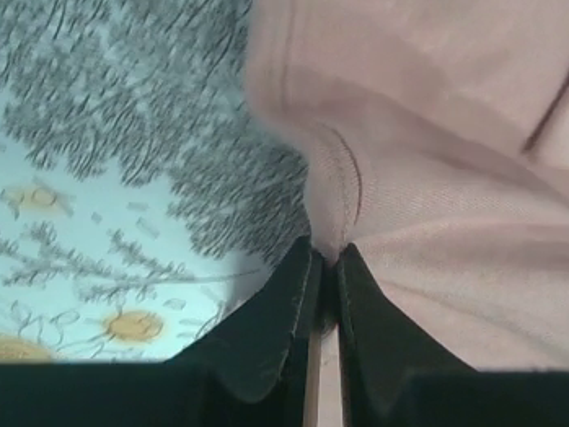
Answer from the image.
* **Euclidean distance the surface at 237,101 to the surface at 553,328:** 14.0 centimetres.
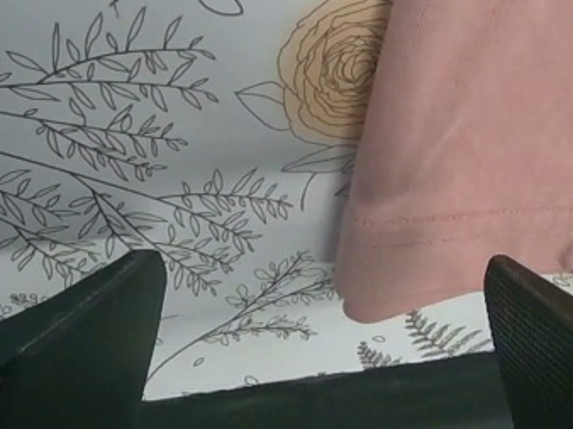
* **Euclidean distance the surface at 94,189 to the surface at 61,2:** 4.4 centimetres.
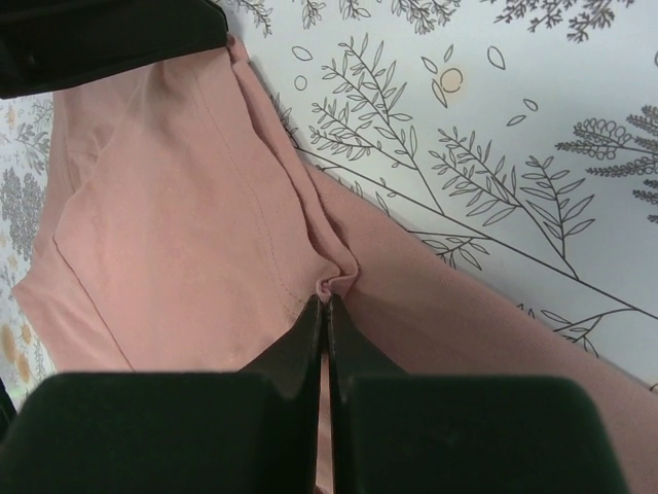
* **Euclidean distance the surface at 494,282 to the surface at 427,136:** 5.2 centimetres.
